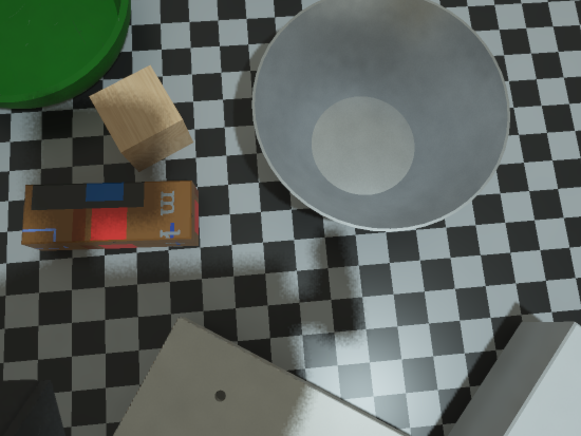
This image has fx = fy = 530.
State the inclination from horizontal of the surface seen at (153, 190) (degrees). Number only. 0
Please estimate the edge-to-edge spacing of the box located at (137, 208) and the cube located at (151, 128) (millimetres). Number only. 13
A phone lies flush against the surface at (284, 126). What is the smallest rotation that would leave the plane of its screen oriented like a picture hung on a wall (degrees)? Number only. 27
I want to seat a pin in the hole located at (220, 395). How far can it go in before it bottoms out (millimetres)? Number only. 7
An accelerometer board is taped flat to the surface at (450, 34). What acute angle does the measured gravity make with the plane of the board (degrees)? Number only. 26
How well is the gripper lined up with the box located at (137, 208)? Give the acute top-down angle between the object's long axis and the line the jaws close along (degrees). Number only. 0
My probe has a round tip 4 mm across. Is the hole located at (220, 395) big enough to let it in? yes
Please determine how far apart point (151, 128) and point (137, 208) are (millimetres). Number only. 43
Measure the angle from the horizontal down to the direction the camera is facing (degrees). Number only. 79
